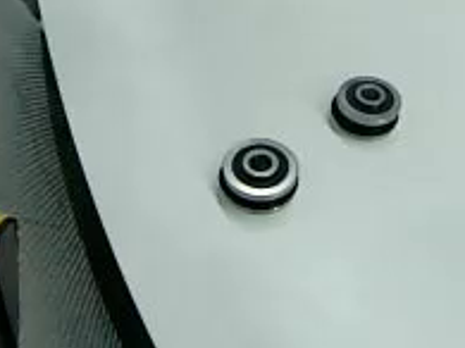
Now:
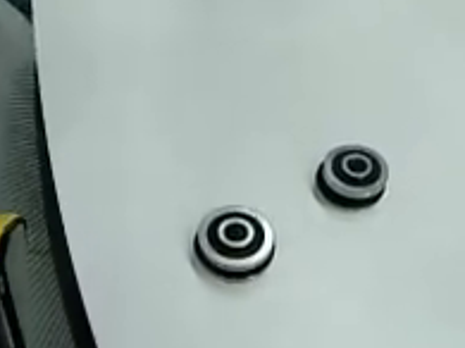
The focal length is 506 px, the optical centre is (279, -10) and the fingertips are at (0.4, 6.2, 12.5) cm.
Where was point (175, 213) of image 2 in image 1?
[198, 147]
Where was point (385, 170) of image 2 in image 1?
[398, 99]
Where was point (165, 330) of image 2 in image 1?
[196, 264]
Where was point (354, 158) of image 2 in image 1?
[367, 88]
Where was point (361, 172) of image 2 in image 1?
[375, 101]
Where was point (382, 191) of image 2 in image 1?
[396, 119]
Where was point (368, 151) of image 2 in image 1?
[380, 82]
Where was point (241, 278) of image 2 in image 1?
[267, 209]
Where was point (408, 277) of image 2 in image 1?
[429, 202]
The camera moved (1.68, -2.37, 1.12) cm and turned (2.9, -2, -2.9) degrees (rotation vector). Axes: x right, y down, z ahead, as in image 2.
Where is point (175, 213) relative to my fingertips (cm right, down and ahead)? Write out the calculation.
Same point in image 1: (198, 147)
Lens distortion: too large to triangulate
Estimated depth ~ 27.5 cm
Right of the camera ~ -6.2 cm
Down from the camera ~ 13.2 cm
Offset = (right, down, depth) - fingertips = (-6.2, 13.2, 27.5) - (0.4, 6.2, 12.5) = (-6.6, 7.0, 15.0) cm
Would closing now pinch that exact spot? no
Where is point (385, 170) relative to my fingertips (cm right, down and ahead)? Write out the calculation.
Same point in image 1: (398, 99)
Lens distortion: too large to triangulate
Estimated depth ~ 29.5 cm
Right of the camera ~ 6.5 cm
Down from the camera ~ 11.1 cm
Offset = (right, down, depth) - fingertips = (6.5, 11.1, 29.5) - (0.4, 6.2, 12.5) = (6.1, 4.9, 17.0) cm
Would closing now pinch that exact spot? no
